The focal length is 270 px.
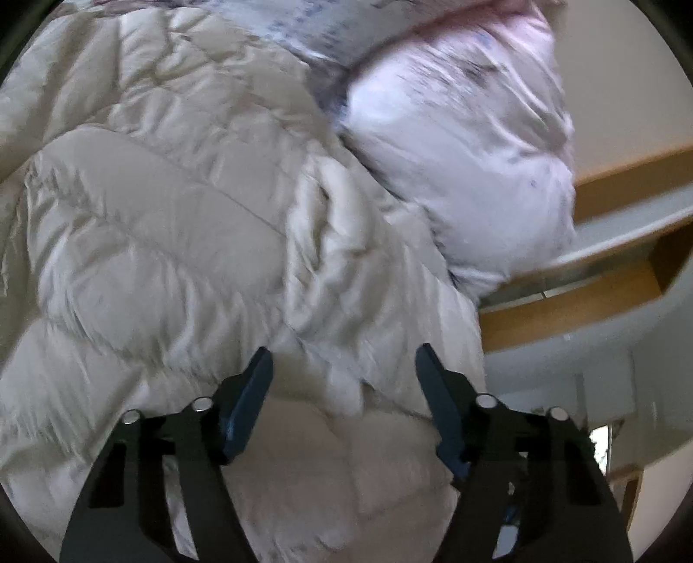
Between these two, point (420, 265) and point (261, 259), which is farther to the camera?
point (420, 265)

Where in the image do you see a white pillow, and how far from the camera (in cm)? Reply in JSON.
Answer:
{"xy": [468, 142], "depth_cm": 21.6}

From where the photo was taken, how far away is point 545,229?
0.968 feet

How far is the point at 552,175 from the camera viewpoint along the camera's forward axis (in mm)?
258

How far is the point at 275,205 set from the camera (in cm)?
12.7

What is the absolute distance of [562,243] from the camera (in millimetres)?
318

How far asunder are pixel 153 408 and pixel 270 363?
0.049 m

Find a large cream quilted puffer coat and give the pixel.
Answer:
(173, 225)

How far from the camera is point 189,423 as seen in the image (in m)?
0.062

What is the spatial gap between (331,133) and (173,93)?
139mm

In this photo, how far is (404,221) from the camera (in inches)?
8.61

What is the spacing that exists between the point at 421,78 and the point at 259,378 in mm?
275

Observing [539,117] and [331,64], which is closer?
[331,64]

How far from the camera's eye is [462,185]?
24.9cm

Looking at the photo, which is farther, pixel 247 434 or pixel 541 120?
pixel 541 120

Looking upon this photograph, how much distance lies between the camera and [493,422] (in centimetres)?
6.2

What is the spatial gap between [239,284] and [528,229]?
357 mm

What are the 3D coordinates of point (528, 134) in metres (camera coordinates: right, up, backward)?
(0.215, 0.169, -0.215)

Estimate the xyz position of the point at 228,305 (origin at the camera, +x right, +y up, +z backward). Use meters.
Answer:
(-0.044, -0.010, -0.095)
